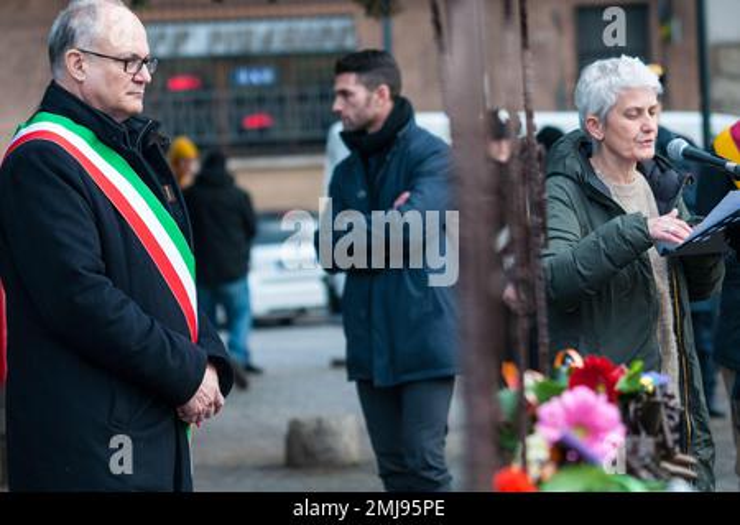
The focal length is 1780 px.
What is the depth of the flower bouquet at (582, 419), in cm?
348.4
